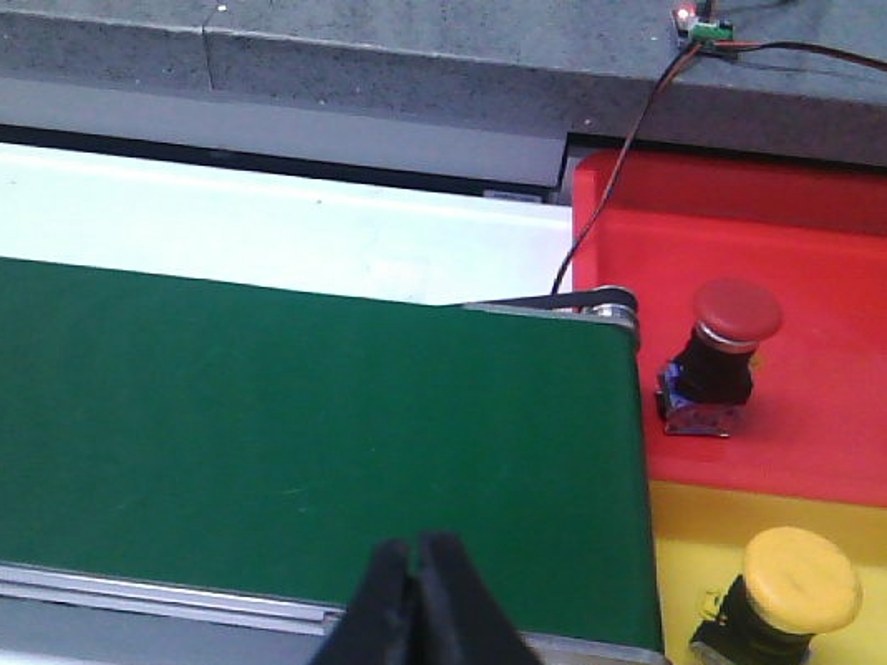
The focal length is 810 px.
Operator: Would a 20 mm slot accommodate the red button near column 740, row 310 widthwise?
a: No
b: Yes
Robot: a
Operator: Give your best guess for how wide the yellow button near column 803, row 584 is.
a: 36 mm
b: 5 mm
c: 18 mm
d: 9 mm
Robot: a
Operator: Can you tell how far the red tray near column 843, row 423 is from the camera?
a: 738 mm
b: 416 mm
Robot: b
